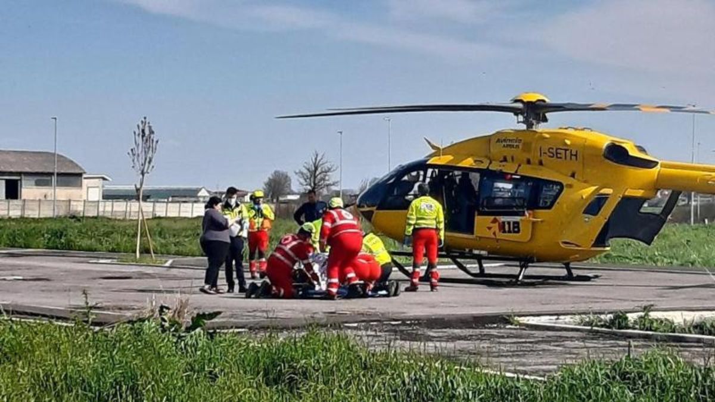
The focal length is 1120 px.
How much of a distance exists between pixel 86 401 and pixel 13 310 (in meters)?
6.44

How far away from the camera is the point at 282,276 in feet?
56.2

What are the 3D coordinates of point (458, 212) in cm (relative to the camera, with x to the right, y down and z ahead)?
(192, 21, 2133)

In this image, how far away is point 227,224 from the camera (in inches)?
728

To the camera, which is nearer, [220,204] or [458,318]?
[458,318]

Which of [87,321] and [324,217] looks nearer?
[87,321]

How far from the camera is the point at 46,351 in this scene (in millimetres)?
9508

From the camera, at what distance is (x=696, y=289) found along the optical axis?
64.9 ft

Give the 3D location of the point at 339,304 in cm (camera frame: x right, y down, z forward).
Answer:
(-26, 148, 1616)

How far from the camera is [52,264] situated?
2770cm

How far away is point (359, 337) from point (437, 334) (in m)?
1.35

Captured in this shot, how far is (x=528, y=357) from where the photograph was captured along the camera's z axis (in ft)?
34.7

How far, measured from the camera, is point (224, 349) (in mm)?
9414

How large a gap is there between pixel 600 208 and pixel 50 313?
423 inches

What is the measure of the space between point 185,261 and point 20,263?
13.6 feet

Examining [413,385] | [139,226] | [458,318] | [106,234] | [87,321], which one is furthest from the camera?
[106,234]

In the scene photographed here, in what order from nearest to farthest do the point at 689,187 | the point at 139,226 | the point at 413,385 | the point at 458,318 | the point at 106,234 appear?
the point at 413,385
the point at 458,318
the point at 689,187
the point at 139,226
the point at 106,234

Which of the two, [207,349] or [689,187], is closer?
[207,349]

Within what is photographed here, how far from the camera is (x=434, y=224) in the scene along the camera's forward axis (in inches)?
763

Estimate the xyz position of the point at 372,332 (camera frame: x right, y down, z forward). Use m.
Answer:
(0.16, 1.45, 12.45)

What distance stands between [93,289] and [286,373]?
36.6 ft

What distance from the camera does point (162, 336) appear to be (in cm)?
968

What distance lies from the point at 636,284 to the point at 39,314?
38.6 ft
